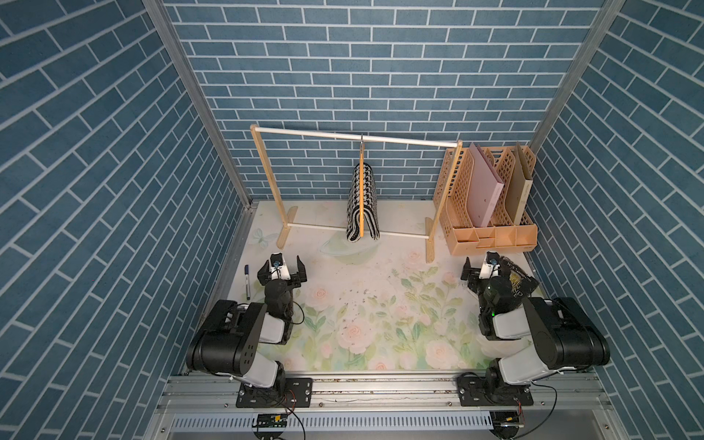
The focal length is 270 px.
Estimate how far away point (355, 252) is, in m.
1.06
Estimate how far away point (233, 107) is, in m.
0.94
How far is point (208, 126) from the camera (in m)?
0.96
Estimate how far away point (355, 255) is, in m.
1.05
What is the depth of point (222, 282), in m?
1.01
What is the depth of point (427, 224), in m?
1.15
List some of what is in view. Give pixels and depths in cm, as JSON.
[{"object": "tan folder", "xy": [521, 181], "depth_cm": 90.1}, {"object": "aluminium base rail", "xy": [575, 406], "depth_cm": 76.4}, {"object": "pink folder", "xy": [486, 186], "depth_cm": 89.0}]
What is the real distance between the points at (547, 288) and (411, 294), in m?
0.52
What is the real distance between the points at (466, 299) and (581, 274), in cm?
34.8
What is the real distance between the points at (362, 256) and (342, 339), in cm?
31.6
